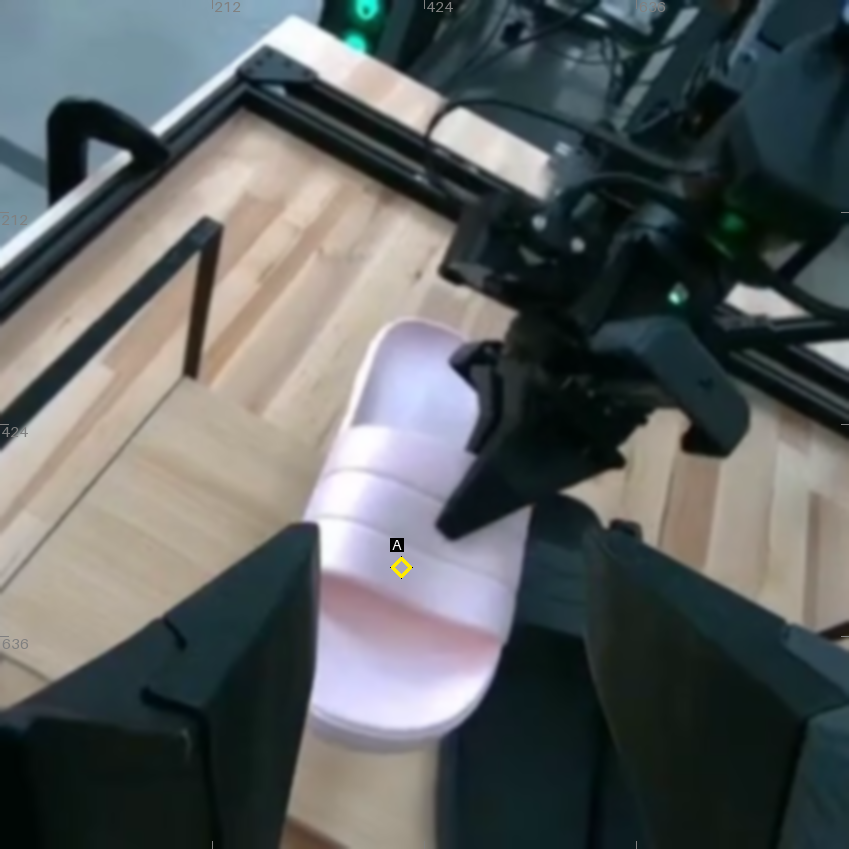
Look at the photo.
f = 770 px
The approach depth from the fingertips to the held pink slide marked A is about 195 mm.
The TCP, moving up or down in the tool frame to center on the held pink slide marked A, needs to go 113 mm down.
